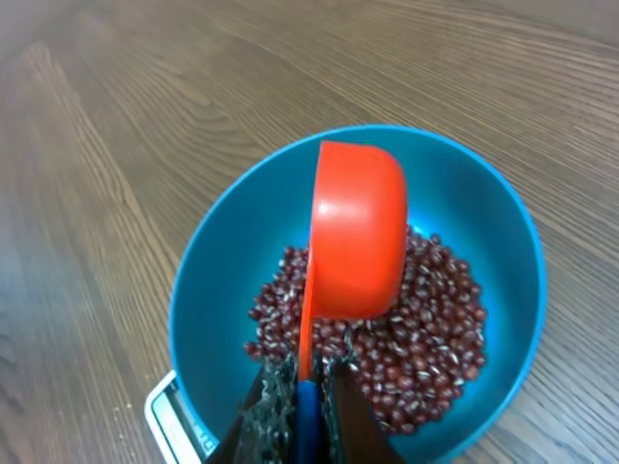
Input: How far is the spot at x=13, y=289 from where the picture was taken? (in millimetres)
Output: 412 millimetres
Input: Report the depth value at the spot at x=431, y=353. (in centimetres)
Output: 20 centimetres
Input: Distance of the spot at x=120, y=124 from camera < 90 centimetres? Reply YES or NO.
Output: YES
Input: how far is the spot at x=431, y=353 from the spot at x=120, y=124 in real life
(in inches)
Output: 18 inches
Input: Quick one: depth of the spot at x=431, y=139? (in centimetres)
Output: 20 centimetres
